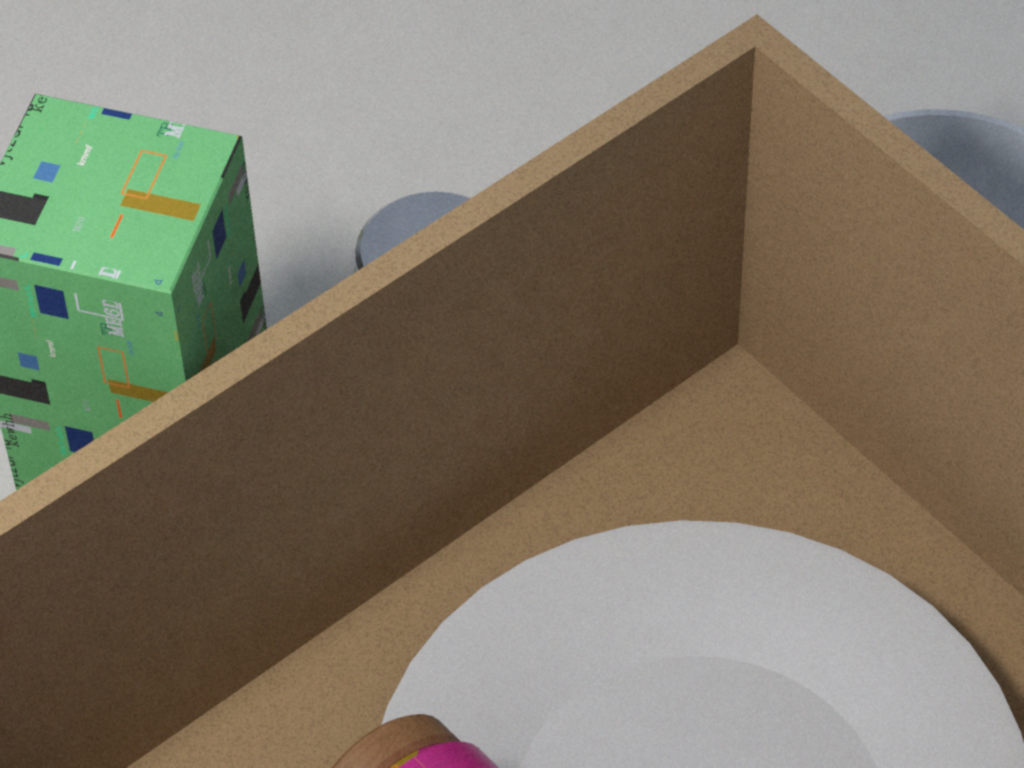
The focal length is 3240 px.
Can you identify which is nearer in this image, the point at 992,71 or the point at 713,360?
the point at 713,360

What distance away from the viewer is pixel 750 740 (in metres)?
1.140

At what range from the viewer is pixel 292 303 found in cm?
127.4

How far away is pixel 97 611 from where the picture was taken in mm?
1066

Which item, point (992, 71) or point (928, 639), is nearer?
point (928, 639)

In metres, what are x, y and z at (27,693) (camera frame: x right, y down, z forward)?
(-0.160, 0.102, 1.069)

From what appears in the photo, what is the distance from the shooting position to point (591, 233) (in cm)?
112.6

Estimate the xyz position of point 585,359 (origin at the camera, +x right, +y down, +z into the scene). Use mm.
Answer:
(27, -9, 1180)

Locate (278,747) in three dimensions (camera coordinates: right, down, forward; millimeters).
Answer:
(-83, 129, 1147)

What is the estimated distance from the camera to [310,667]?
1.167 metres

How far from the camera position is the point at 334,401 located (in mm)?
1083

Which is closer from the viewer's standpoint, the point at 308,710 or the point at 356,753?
the point at 356,753

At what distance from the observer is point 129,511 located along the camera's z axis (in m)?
1.041

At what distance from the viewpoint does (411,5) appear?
1371mm

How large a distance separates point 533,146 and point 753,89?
0.653 feet

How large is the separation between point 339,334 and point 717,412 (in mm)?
222

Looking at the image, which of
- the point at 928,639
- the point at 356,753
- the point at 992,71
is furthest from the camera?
the point at 992,71

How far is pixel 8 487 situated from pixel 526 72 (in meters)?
0.287

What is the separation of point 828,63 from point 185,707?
1.325 ft

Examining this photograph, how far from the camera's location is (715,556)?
46.21 inches

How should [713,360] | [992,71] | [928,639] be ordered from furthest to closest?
[992,71], [713,360], [928,639]

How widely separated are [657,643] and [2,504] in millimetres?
268

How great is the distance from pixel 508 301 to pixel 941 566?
0.199 meters
